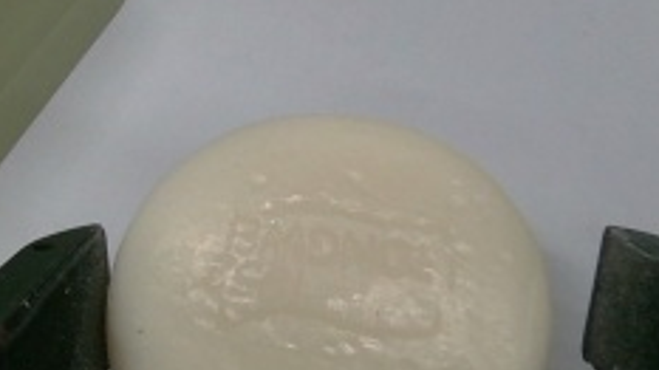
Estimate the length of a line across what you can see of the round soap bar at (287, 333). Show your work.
Actual span ≈ 6.0 cm
Opposite edges: (108, 333), (547, 333)
Span in the image = 547 - 108 = 439 px
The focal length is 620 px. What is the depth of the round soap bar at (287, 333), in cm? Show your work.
Distance from the camera = focal length × actual span / span in the image = 620 × 6.0 / 439 = 8.5 cm
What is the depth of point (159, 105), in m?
0.147
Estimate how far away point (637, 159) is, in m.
0.140
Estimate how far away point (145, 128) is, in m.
0.144
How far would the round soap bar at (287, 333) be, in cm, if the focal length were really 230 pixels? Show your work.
Distance from the camera = focal length × actual span / span in the image = 230 × 6.0 / 439 = 3.1 cm
